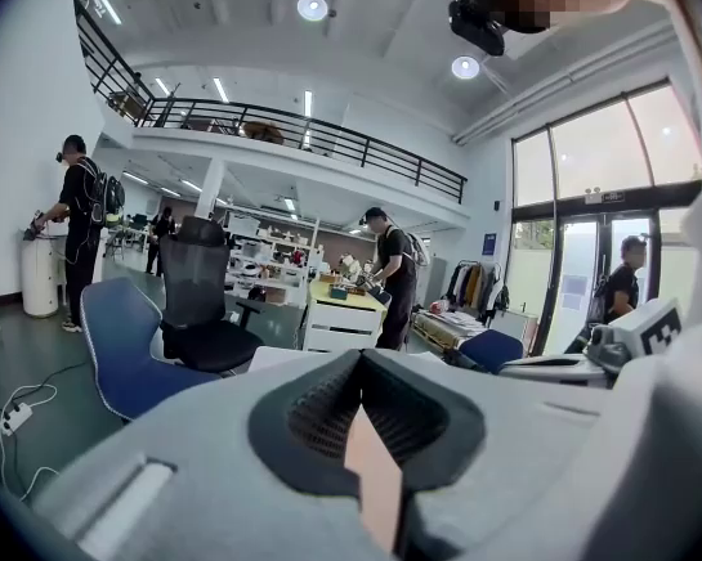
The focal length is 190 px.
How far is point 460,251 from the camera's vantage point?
411.6cm

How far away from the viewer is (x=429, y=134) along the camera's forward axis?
376.5cm

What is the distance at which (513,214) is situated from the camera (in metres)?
3.008

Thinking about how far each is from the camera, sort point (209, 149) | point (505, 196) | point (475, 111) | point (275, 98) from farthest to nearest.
point (275, 98) > point (475, 111) > point (505, 196) > point (209, 149)

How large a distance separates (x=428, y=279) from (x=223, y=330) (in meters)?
4.287

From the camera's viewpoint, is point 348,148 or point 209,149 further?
point 348,148

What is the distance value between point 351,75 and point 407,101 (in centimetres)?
148.3

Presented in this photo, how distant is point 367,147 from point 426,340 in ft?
12.601

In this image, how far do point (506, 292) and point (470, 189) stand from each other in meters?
2.677

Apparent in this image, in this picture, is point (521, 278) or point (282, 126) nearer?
point (521, 278)

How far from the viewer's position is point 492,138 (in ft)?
10.383

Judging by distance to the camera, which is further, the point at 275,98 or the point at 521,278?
the point at 275,98

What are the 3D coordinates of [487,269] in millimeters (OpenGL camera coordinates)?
(2519, 149, -3133)

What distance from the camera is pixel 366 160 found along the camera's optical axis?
3.605m

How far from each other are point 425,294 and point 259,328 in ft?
11.968

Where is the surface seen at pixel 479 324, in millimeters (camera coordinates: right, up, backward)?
(2070, -771, -2796)

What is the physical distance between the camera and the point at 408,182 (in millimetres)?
3835

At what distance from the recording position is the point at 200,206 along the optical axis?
2742 mm

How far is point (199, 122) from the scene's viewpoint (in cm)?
267.7

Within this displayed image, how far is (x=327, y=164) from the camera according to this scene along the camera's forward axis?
3038 millimetres

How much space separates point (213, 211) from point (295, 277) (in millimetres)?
1888

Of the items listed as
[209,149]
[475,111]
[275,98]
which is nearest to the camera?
[209,149]

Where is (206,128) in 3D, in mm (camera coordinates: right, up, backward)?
(-3034, 3006, -2752)
